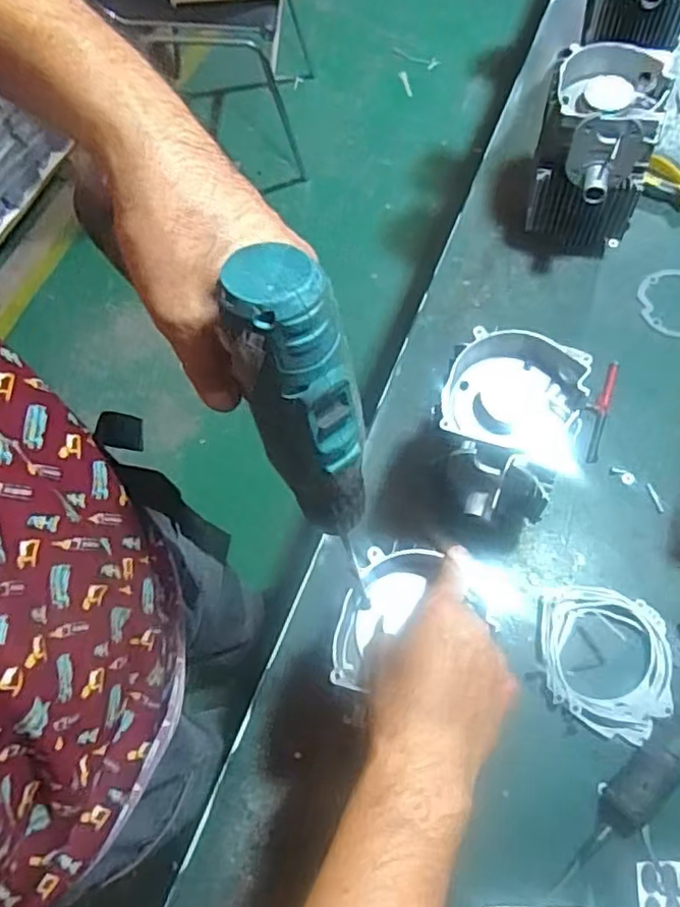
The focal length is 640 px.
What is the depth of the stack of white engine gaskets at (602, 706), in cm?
64.3
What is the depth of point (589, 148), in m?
0.685
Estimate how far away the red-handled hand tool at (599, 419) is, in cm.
76.2
